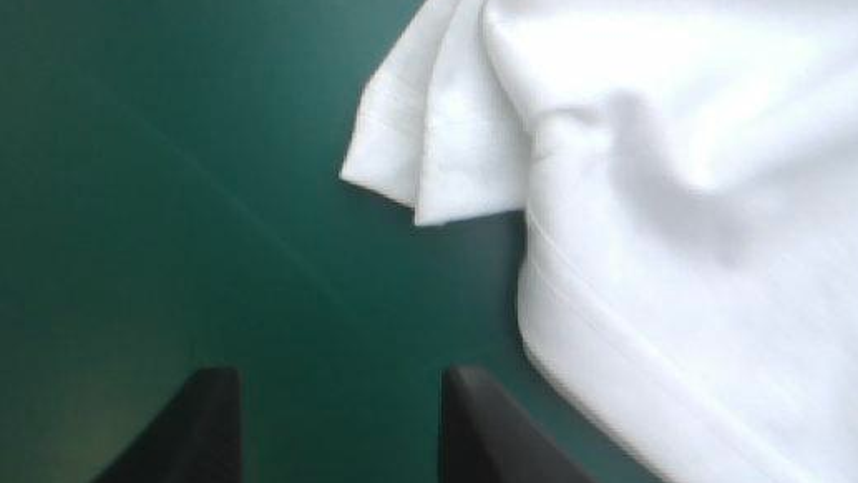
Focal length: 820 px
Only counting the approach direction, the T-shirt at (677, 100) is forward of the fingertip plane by 10 centimetres.
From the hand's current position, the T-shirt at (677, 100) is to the right.
